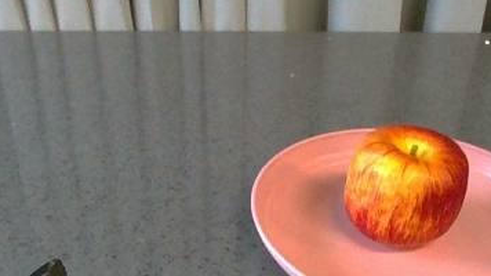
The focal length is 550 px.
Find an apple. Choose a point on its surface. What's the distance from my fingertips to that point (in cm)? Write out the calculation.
Where the fingertips would meet: pixel (288, 267), depth: about 10.2 cm
Apple: pixel (410, 170), depth: about 30.0 cm
Forward = object depth - fingertip depth = 30.0 - 10.2 = 19.8 cm
Right of the fingertips: about 8.4 cm
Down from the fingertips: about -1.1 cm
Total distance = sqrt(forward^2 + right^2 + down^2) = sqrt(19.8^2 + 8.4^2 + (-1.1)^2) = 21.5 cm
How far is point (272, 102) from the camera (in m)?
0.534
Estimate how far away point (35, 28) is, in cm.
72.7
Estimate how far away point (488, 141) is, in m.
0.467
